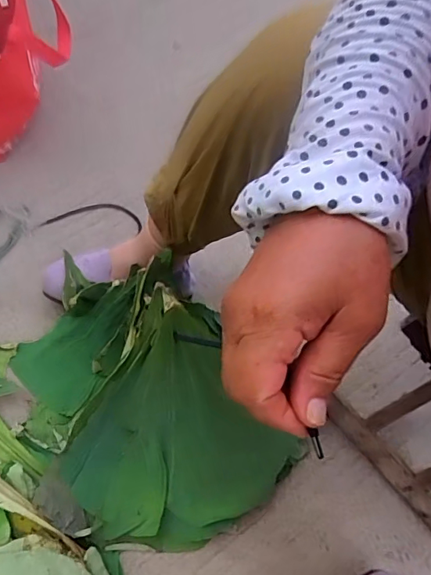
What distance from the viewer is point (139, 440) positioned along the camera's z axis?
1.833 ft

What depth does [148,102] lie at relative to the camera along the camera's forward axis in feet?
3.49

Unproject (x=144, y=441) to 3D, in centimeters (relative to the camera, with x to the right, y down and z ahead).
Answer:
(-9.6, 19.9, 56.0)

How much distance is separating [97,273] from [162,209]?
0.575ft

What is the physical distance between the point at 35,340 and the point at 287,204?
0.55m

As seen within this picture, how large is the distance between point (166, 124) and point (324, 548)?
2.838ft

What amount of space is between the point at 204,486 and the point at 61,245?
47.2cm

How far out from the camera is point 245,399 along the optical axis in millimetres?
251

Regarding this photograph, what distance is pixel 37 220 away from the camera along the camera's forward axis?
30.78 inches

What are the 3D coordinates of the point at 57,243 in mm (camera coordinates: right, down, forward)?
(-291, -77, 784)

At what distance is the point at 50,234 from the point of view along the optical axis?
79.2 centimetres

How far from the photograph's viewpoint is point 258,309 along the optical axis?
25.1 cm

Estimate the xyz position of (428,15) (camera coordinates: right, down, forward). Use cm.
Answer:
(11.1, -15.1, 32.5)

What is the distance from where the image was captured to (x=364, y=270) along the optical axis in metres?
0.26

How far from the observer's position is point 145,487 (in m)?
0.57

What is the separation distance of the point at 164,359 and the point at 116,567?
0.31 meters

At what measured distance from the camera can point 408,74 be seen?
1.042 ft
